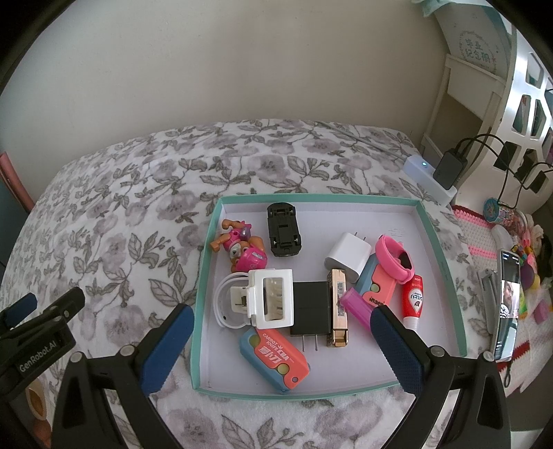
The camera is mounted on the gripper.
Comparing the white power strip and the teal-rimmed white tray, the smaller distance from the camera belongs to the teal-rimmed white tray.
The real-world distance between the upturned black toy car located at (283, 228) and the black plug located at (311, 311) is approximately 0.10 m.
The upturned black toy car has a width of 0.03 m.
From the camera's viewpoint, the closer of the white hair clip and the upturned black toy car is the white hair clip.
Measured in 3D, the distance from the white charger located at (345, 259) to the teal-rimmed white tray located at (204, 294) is 0.16 m.
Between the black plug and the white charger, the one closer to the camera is the black plug.
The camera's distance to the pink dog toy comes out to 0.22 m.
